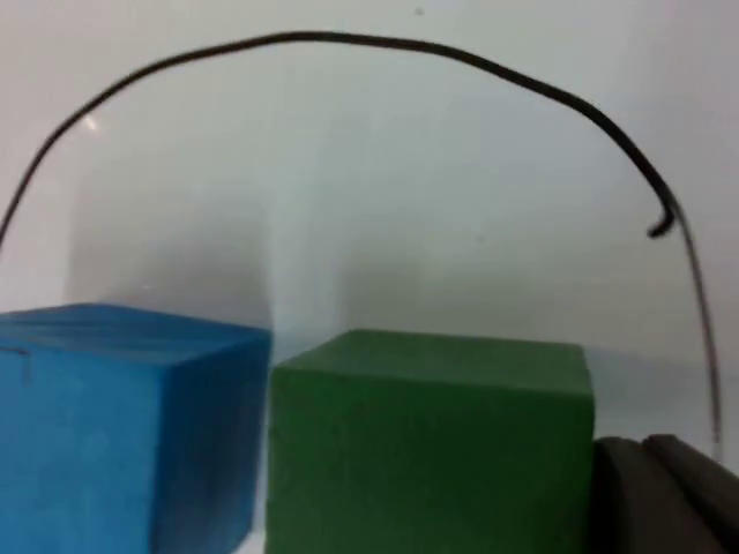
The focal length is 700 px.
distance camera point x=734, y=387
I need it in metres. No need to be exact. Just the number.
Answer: 0.14
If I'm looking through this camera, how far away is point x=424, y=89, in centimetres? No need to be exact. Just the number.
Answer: 16
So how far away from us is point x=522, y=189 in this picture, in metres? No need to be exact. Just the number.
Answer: 0.15
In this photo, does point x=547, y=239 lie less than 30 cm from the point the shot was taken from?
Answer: yes
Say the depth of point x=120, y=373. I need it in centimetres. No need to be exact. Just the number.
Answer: 12
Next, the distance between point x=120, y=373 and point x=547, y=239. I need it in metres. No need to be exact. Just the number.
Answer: 0.09
